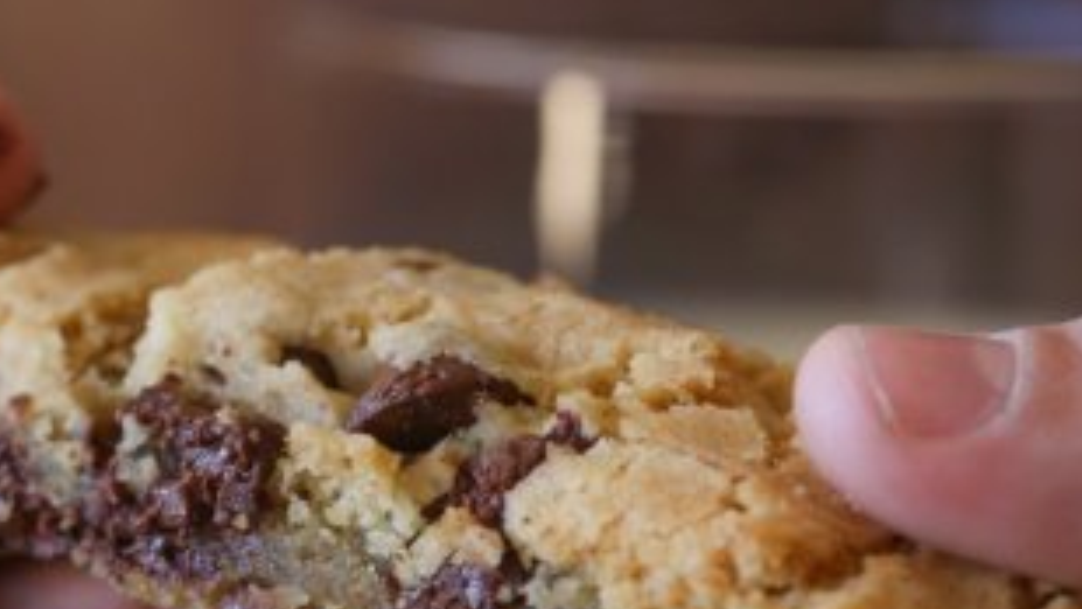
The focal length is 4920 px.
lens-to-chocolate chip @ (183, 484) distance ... 312 mm
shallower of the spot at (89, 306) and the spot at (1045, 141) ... The spot at (89, 306)
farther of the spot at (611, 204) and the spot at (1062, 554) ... The spot at (611, 204)
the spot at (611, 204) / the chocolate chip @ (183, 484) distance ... 126 mm
